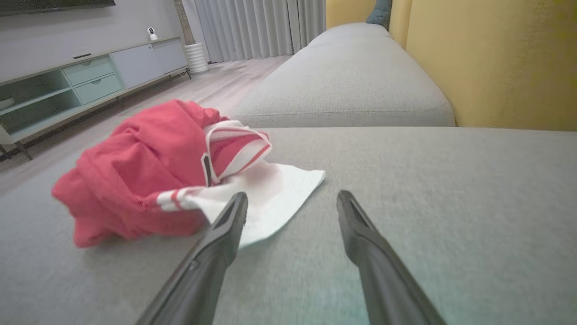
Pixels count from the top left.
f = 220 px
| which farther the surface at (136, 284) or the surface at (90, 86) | surface at (90, 86) |
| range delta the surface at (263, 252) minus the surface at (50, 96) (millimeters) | -1399 |
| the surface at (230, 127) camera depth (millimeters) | 199 |
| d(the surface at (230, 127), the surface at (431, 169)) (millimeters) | 197 |
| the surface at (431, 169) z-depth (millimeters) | 218 |
